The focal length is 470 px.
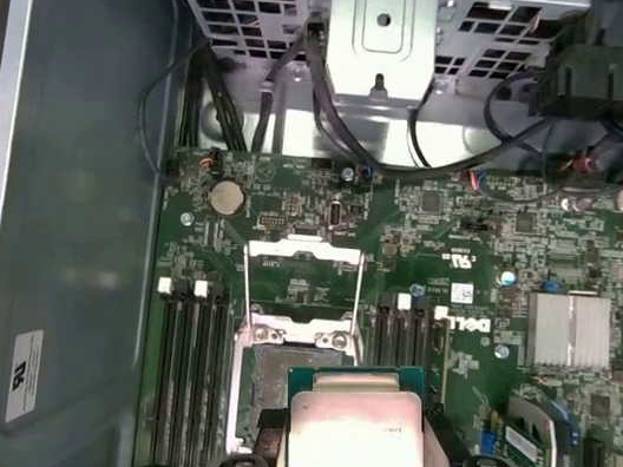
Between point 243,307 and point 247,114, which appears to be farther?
point 247,114

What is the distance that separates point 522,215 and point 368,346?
0.401ft

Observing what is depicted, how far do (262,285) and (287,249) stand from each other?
0.167 feet

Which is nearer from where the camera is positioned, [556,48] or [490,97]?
[556,48]

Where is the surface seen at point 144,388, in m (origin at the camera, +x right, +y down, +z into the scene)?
(-0.098, 0.091, 0.275)

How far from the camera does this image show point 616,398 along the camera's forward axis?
270 millimetres

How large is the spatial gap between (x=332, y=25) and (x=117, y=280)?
16.2 centimetres

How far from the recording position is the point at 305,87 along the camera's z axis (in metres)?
0.305

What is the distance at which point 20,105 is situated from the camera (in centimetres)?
14.0

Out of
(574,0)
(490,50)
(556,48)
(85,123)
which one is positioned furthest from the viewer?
(490,50)

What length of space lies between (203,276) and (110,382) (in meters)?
0.075

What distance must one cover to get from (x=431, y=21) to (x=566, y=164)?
13.4 centimetres

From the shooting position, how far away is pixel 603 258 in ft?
0.910

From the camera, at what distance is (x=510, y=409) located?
0.248 meters

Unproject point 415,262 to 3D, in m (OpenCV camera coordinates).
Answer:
(0.063, 0.017, 0.280)

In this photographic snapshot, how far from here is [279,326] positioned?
0.271 meters

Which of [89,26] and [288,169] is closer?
[89,26]

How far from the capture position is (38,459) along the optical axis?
0.182 m

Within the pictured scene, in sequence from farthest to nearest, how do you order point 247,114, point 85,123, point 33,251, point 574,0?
1. point 247,114
2. point 574,0
3. point 85,123
4. point 33,251

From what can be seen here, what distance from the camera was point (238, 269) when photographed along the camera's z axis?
28.2 cm

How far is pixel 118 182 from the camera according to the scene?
22.9 centimetres

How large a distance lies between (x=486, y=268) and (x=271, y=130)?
16.0 centimetres

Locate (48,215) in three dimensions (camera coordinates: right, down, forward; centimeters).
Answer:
(-9.4, -0.7, 17.0)
